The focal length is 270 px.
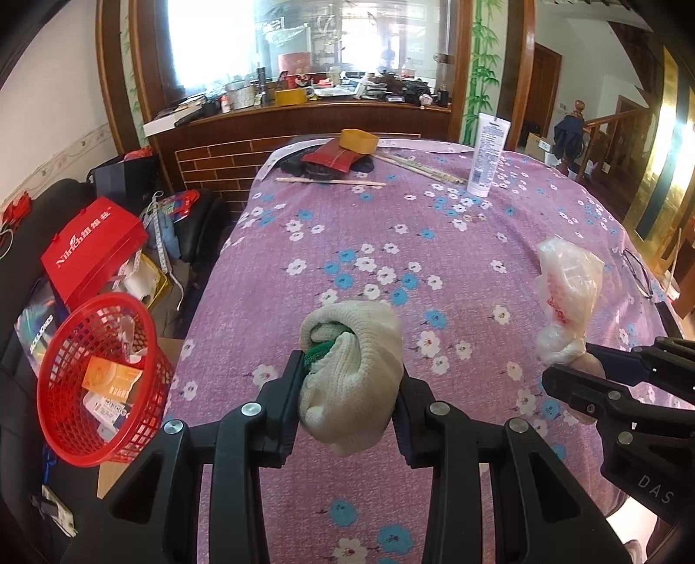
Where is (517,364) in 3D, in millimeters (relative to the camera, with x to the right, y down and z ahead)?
(170, 75, 219)

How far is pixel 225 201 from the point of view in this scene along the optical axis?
1.020 meters

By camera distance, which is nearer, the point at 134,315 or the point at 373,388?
the point at 373,388

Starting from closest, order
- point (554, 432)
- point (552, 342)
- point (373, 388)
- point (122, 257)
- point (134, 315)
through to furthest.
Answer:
point (373, 388) → point (552, 342) → point (554, 432) → point (134, 315) → point (122, 257)

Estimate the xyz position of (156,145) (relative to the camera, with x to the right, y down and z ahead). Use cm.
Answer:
(-83.9, -63.3, 83.0)

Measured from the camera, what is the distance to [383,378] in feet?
0.261

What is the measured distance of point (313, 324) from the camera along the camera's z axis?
0.355 ft

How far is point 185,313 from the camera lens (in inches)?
26.31

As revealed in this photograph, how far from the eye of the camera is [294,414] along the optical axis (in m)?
0.081

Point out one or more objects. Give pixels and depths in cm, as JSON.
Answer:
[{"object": "rolled white sock", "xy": [352, 369], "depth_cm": 8.1}]

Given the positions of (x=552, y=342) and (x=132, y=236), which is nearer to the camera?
(x=552, y=342)

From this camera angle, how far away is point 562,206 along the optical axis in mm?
462

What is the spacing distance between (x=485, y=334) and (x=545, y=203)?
451 mm

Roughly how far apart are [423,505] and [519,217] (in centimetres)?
46.5

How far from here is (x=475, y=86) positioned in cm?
74.1

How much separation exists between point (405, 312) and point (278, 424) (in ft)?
0.691

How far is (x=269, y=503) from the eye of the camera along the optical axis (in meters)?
0.141
